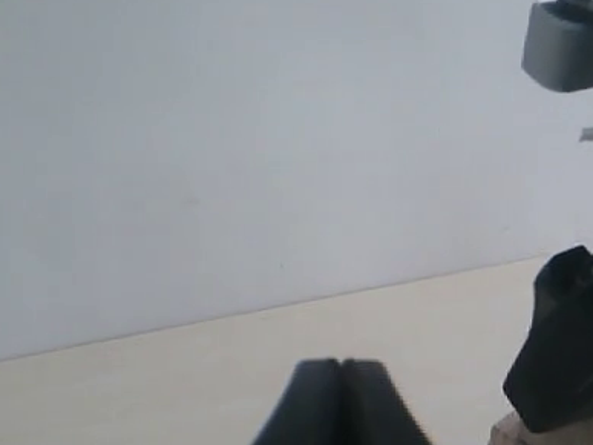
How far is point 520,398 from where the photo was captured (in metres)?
0.288

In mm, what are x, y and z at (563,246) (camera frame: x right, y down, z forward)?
(293, 26, 815)

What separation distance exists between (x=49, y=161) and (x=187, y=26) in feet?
0.492

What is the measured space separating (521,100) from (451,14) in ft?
0.397

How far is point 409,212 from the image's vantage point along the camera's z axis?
73.0 cm

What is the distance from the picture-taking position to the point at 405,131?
2.255 feet

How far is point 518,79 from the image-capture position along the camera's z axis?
0.700m

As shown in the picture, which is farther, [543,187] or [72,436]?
[543,187]

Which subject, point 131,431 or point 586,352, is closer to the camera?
point 586,352

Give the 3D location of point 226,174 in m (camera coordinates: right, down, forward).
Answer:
(-0.060, -0.042, 0.651)

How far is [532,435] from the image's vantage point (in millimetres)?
304

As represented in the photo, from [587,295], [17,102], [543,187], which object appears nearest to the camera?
[587,295]

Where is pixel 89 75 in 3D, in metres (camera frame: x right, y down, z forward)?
(-0.156, -0.111, 0.581)

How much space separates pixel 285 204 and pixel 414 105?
14.8 cm

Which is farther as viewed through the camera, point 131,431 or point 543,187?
point 543,187

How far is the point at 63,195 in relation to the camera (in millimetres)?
616

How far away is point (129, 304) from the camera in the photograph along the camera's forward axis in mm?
679

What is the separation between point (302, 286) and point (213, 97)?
0.693 ft

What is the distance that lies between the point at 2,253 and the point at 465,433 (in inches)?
15.43

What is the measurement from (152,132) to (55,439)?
9.63 inches

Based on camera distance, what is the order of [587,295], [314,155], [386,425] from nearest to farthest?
[386,425]
[587,295]
[314,155]

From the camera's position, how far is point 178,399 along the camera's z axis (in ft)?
2.016

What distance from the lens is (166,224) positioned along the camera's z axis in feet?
2.148
